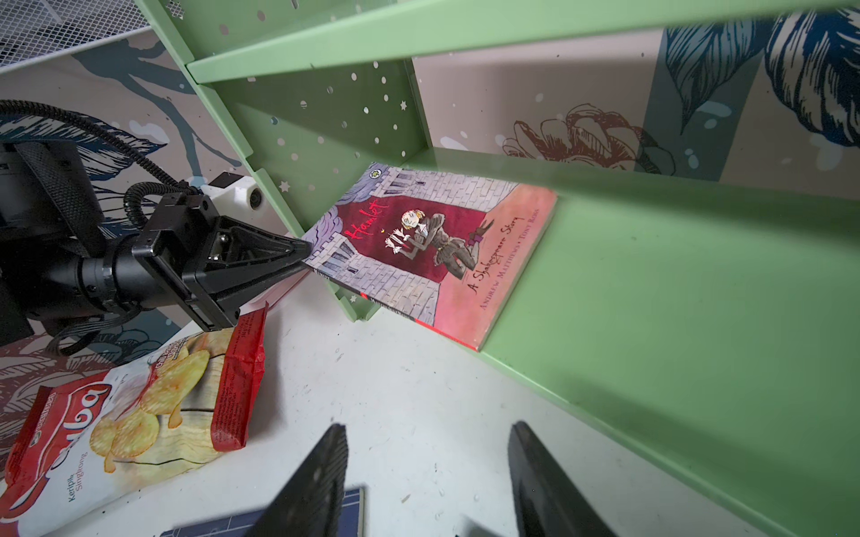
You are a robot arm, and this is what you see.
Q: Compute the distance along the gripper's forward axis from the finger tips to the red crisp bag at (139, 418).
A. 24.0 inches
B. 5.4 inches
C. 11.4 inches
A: B
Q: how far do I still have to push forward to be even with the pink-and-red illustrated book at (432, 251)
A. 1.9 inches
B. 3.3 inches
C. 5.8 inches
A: C
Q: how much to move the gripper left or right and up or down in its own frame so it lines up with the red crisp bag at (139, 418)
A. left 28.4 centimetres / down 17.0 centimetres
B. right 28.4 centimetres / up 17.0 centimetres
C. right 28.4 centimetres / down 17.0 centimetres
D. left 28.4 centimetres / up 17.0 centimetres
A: A
